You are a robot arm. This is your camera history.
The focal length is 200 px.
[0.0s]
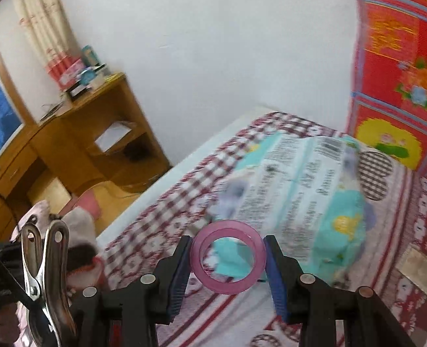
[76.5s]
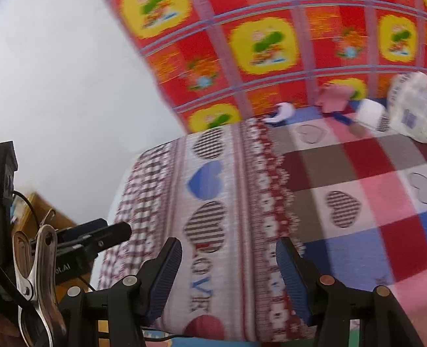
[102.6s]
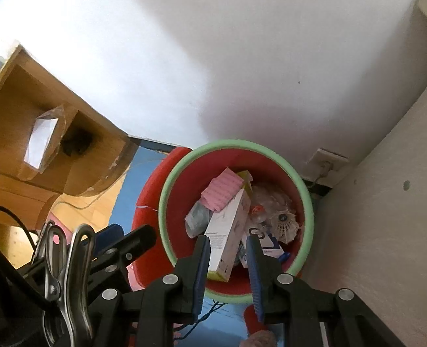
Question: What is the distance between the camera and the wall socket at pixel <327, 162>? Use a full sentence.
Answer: From the viewpoint of this photo, the wall socket at pixel <327, 162> is 43.7 cm away.

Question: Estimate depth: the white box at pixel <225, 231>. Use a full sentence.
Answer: The white box at pixel <225, 231> has a depth from the camera of 31.1 cm.

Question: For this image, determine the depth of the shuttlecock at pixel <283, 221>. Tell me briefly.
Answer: The shuttlecock at pixel <283, 221> sits 36.7 cm from the camera.

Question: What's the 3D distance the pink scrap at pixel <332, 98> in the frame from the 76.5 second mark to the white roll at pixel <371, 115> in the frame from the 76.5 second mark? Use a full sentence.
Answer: Taking depth into account, the pink scrap at pixel <332, 98> in the frame from the 76.5 second mark and the white roll at pixel <371, 115> in the frame from the 76.5 second mark are 8.6 cm apart.

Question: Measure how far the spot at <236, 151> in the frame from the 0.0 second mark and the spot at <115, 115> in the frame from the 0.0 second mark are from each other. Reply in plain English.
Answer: Straight-line distance, the spot at <236, 151> in the frame from the 0.0 second mark to the spot at <115, 115> in the frame from the 0.0 second mark: 130.6 cm.

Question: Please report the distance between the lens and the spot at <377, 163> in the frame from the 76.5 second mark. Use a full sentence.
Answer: The camera sees the spot at <377, 163> in the frame from the 76.5 second mark at a depth of 23.6 cm.

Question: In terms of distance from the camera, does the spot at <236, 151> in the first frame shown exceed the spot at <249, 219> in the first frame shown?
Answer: Yes.

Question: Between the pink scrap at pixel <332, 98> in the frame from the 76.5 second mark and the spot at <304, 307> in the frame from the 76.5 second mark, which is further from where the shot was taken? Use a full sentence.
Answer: From the camera's viewpoint, the farther of the spot at <304, 307> in the frame from the 76.5 second mark and the pink scrap at pixel <332, 98> in the frame from the 76.5 second mark is the pink scrap at pixel <332, 98> in the frame from the 76.5 second mark.

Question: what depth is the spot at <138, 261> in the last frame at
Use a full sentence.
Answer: The spot at <138, 261> in the last frame lies at roughly 31.7 cm from the camera.

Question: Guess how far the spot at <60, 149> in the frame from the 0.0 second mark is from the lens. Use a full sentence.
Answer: The estimated depth of the spot at <60, 149> in the frame from the 0.0 second mark from the camera is 130.7 cm.

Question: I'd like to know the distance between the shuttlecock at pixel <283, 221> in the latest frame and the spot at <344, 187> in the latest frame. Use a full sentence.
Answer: In the real scene, the shuttlecock at pixel <283, 221> in the latest frame and the spot at <344, 187> in the latest frame are separated by 18.2 cm, point to point.

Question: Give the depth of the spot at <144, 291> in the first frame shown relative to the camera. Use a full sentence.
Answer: The spot at <144, 291> in the first frame shown is at a depth of 6.7 cm.

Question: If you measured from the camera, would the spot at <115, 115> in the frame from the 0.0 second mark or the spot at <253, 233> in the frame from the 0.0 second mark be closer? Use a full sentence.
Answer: Of the spot at <253, 233> in the frame from the 0.0 second mark and the spot at <115, 115> in the frame from the 0.0 second mark, the one nearer the lens is the spot at <253, 233> in the frame from the 0.0 second mark.

